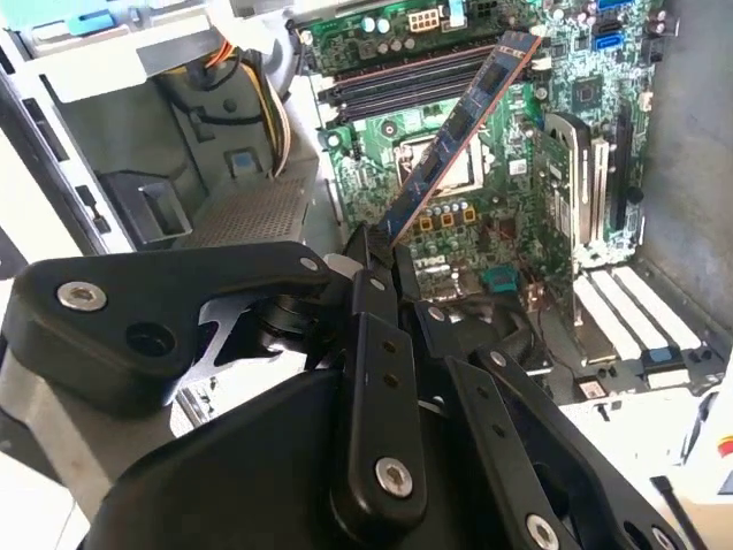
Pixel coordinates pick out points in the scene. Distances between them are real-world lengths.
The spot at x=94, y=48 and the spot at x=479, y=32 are two hundred thirty-six millimetres apart.
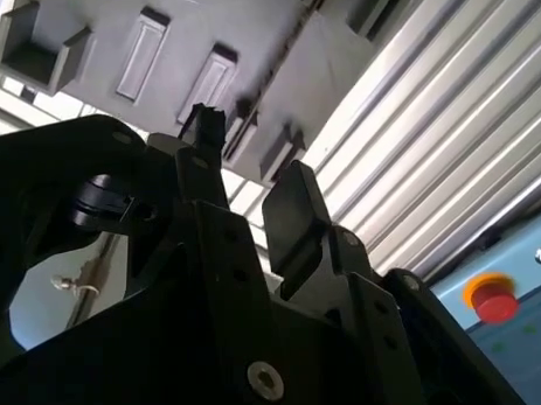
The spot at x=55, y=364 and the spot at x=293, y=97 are two hundred fifty-eight millimetres apart.
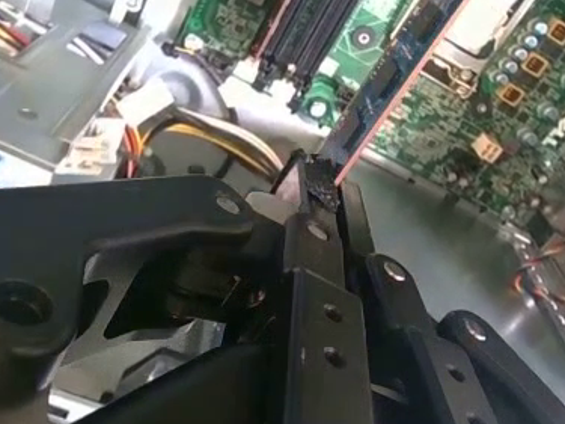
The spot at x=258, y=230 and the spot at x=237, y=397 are forty-five millimetres apart.
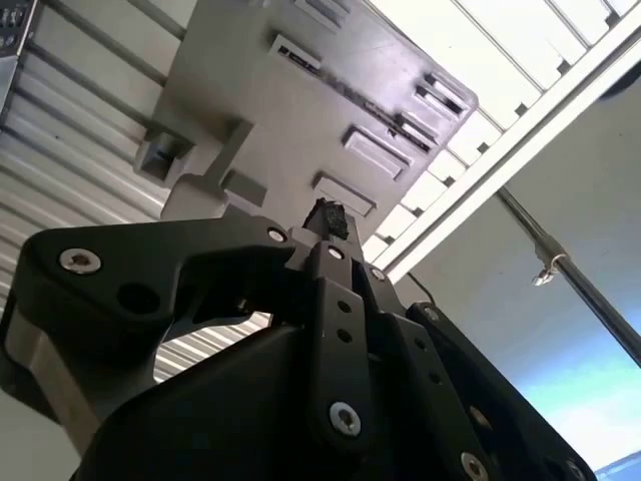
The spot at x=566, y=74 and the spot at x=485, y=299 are one thousand three hundred four millimetres apart.
